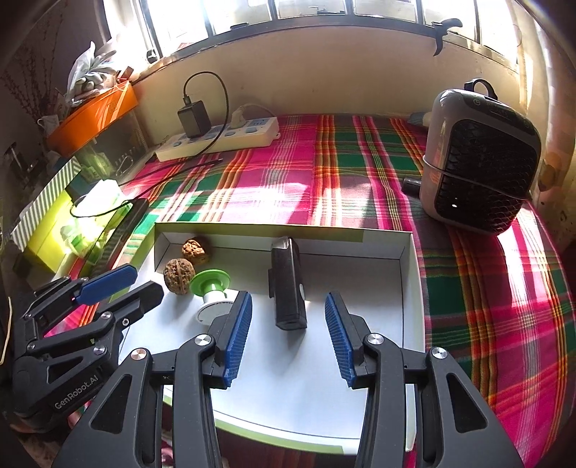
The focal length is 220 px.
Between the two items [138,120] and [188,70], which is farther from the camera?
[138,120]

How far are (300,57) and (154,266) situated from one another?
423 millimetres

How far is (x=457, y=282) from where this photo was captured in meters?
0.148

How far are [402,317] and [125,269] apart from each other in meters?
0.217

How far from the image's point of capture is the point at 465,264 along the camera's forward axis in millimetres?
154

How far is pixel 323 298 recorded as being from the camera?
6.41 inches

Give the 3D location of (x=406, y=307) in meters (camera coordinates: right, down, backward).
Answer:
(0.087, 0.048, -0.137)

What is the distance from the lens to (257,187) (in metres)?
0.265

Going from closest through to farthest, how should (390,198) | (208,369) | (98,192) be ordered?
(208,369) → (390,198) → (98,192)

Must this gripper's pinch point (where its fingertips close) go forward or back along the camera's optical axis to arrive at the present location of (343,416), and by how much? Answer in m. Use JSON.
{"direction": "back", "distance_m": 0.023}

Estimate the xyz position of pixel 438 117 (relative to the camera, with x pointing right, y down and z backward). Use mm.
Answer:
(122, -99, -126)

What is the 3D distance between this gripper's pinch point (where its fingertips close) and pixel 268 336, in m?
0.042

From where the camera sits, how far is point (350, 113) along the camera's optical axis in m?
0.384

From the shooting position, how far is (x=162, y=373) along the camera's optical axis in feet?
0.199

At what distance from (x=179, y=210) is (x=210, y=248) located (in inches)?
4.03

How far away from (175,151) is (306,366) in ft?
1.391

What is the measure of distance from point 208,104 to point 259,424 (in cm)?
54.7

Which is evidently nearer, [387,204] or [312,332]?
[312,332]

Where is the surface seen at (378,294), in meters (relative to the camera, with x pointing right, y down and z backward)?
(0.071, 0.040, -0.156)

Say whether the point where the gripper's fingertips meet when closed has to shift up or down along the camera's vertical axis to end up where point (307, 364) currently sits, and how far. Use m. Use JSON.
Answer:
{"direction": "down", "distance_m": 0.047}

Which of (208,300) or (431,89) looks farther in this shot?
(431,89)

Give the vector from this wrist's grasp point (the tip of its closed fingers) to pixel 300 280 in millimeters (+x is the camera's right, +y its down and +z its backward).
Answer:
(9, -9, -24)

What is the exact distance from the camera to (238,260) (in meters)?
0.198

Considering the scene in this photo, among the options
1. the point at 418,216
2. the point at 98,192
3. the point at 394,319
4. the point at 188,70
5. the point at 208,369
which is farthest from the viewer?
the point at 188,70

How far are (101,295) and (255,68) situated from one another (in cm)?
44.9

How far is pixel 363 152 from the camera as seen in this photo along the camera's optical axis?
288mm

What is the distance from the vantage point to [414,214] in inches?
7.92
